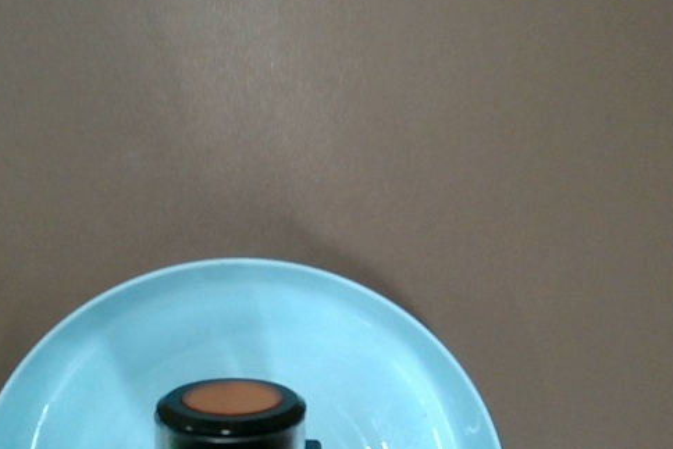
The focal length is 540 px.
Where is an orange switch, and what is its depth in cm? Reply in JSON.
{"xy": [230, 442], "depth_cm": 11.2}
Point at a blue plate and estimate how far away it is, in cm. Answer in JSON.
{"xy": [75, 363], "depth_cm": 18.6}
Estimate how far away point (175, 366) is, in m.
0.192
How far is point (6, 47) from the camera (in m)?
0.184
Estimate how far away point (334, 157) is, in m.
0.192
